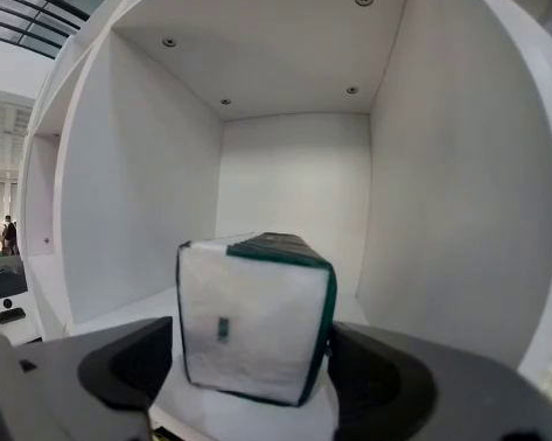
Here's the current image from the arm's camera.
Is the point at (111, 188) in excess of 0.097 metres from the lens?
yes
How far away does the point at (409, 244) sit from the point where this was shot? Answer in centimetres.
13.2 centimetres
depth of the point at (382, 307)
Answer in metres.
0.156 metres
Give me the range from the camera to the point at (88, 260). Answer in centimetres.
10.0 centimetres
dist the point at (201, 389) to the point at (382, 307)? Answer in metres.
0.175 metres
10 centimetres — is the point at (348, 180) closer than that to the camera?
no
